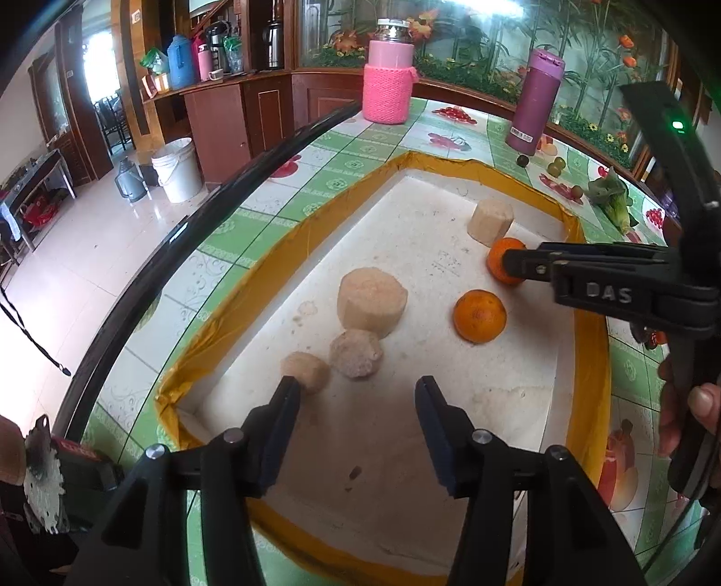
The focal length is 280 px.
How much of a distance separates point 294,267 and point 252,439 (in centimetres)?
11.0

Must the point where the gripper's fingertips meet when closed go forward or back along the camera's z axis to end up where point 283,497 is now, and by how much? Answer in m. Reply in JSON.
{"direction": "back", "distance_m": 0.025}

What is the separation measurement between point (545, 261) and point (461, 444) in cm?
11.2

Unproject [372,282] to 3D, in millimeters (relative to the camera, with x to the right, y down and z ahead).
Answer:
(9, -15, 147)

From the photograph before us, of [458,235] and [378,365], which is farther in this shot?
[458,235]

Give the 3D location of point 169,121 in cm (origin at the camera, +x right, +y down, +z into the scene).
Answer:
(-126.6, -128.6, 121.7)

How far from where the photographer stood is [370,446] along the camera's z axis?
12.4 cm

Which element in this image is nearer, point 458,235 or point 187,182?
point 458,235

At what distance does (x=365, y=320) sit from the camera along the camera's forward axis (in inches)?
5.53

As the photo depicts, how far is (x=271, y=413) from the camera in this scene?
8.8cm

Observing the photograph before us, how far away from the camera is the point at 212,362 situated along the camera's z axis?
0.411ft

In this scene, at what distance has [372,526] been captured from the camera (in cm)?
10.0

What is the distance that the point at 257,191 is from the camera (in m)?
0.238

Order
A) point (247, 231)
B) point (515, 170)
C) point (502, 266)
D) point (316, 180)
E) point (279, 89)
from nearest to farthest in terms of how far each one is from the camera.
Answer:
point (502, 266), point (247, 231), point (316, 180), point (515, 170), point (279, 89)

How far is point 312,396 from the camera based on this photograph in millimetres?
137

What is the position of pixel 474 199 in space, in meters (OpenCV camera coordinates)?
(0.119, -0.111, 0.244)

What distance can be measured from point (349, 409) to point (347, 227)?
13.2cm

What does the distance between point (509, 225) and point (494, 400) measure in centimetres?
14.0

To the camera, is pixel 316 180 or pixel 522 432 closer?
pixel 522 432

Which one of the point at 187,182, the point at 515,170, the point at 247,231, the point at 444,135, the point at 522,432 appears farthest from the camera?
the point at 187,182

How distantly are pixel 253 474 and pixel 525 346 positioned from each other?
0.566ft

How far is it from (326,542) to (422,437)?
0.235 ft

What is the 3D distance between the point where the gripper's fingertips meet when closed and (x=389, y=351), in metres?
0.033

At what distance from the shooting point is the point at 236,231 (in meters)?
0.207

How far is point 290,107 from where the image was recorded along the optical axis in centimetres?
109.2

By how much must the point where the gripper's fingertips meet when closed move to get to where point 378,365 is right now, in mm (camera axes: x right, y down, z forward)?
(13, -5, 19)

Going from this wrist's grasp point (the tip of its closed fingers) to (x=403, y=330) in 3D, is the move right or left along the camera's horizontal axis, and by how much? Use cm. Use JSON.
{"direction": "right", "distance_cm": 2.9}
